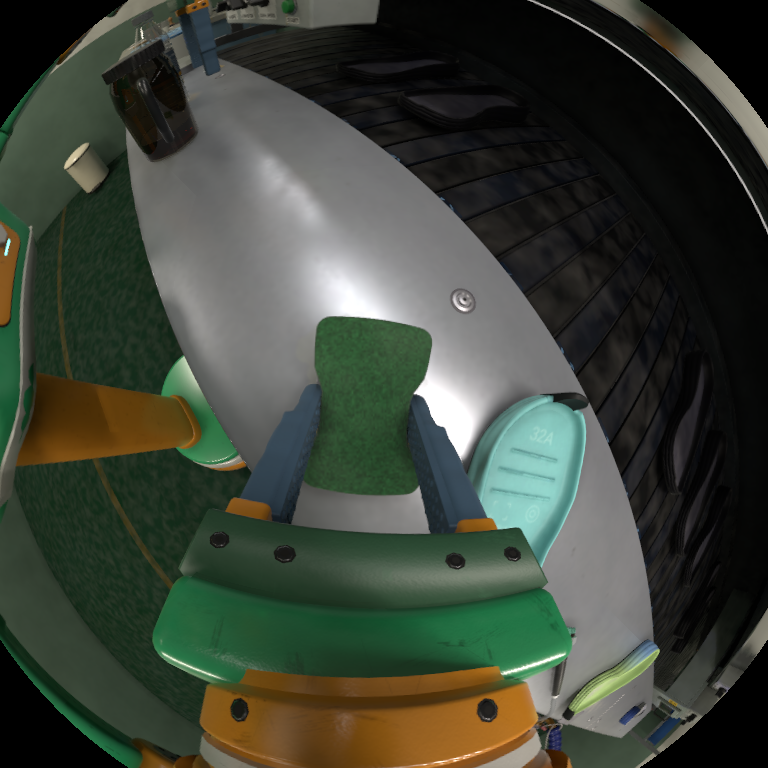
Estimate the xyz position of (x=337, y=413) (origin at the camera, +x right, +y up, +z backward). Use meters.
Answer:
(-0.024, -0.015, -0.143)

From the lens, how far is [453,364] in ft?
0.62

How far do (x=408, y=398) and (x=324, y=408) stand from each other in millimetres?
45

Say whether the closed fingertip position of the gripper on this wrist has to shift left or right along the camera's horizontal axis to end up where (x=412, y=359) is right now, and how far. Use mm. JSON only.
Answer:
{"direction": "right", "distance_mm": 27}

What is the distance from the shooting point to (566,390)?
19.9 centimetres

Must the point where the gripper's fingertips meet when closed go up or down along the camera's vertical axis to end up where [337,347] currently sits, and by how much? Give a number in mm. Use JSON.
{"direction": "up", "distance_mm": 30}

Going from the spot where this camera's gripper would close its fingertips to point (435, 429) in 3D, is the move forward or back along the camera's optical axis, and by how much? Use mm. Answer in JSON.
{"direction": "back", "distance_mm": 39}

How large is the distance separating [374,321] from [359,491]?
9.2cm

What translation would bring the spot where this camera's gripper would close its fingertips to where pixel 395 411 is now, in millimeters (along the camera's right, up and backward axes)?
(18, -4, 21)

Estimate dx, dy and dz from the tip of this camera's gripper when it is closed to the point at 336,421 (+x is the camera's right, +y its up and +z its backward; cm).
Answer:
(-1.3, -0.9, 2.5)

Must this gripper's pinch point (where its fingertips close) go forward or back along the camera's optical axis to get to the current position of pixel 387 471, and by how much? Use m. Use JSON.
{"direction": "back", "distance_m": 0.026}

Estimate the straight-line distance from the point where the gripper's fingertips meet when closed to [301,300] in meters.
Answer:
0.08

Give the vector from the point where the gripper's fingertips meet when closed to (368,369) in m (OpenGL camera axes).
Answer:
(0.004, 0.019, 0.021)

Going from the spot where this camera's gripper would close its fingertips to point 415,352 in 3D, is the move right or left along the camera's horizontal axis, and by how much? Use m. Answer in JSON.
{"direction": "right", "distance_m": 0.029}

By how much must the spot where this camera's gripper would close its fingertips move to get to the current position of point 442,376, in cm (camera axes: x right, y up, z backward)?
(5.1, 1.6, -1.8)

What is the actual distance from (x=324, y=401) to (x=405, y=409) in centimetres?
4.4

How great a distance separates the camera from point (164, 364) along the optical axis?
85.3 cm

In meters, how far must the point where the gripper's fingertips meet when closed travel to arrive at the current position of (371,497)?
0.06

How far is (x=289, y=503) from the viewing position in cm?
8.1

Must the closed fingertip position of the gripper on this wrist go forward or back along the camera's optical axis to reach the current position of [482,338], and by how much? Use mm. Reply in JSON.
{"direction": "forward", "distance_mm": 26}
